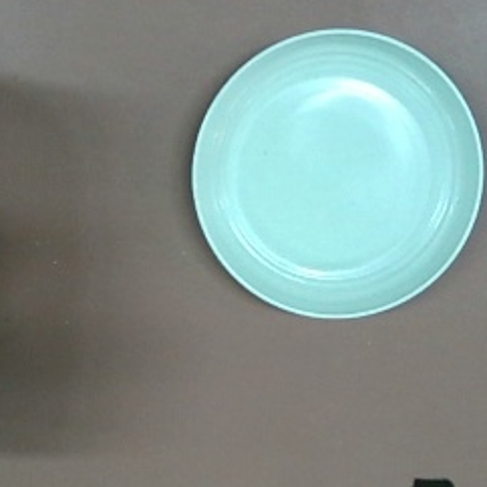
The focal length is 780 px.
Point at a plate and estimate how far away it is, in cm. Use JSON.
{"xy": [339, 157], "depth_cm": 54.7}
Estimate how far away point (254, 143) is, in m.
0.543
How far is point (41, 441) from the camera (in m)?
0.583
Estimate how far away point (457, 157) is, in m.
0.539
